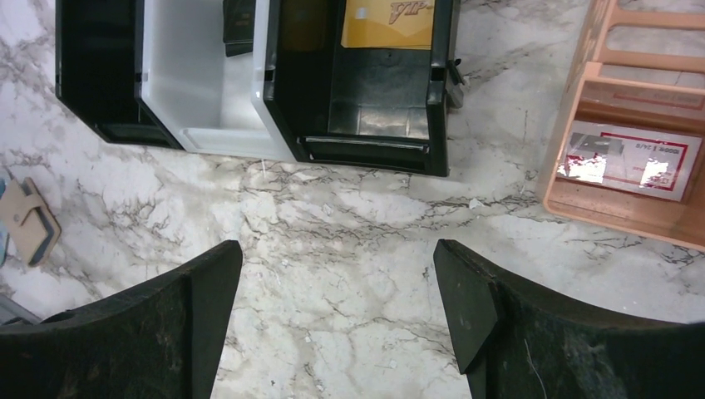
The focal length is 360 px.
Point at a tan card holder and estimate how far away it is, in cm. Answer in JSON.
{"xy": [27, 219], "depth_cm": 48.0}
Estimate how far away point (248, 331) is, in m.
0.361
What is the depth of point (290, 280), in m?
0.337
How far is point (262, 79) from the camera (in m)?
0.240
